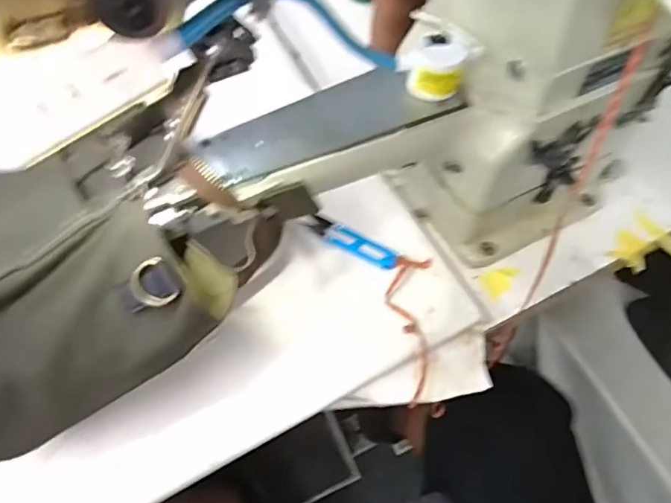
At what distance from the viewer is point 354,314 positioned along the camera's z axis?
0.412m

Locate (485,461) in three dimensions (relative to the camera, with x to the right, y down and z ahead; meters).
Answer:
(0.178, 0.250, 0.575)

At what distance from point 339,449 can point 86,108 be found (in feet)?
2.995

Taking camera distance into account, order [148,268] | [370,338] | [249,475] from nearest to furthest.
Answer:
[148,268], [370,338], [249,475]

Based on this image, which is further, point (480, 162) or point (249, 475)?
point (249, 475)

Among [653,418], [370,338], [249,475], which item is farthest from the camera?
[249,475]

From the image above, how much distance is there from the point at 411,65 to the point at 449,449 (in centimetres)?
46.2

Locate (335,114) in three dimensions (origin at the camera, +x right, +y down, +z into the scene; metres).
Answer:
(0.000, -0.094, 0.345)

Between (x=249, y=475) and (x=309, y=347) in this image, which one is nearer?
(x=309, y=347)

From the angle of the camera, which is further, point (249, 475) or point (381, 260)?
point (249, 475)

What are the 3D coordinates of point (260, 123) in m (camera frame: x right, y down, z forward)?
(-0.050, -0.085, 0.339)

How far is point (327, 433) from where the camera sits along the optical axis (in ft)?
3.268

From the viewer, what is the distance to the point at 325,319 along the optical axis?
41.4 centimetres

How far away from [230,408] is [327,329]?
9.8 centimetres

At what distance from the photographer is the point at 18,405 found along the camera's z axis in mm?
310

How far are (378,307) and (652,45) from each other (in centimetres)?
27.0

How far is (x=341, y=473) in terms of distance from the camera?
0.962 metres

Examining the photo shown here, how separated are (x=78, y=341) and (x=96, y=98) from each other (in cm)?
16.9

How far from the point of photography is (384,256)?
0.436 meters

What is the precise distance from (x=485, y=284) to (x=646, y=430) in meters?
0.382

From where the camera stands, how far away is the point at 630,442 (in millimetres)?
599

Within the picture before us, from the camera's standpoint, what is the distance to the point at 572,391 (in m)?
0.662

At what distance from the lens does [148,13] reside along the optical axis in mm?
184
